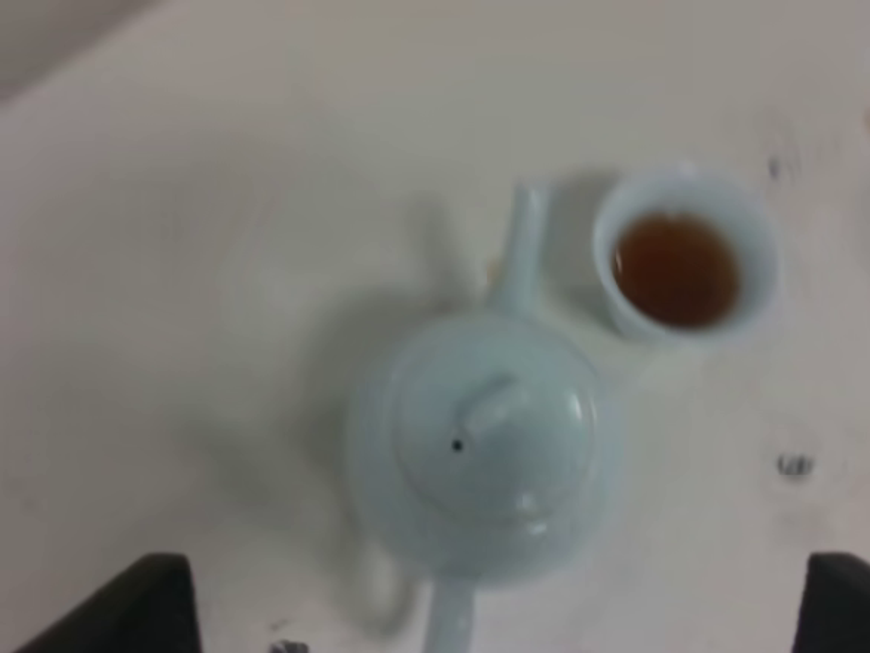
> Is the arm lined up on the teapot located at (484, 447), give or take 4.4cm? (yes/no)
yes
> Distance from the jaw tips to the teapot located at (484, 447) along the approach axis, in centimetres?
About 8.0cm, forward only.
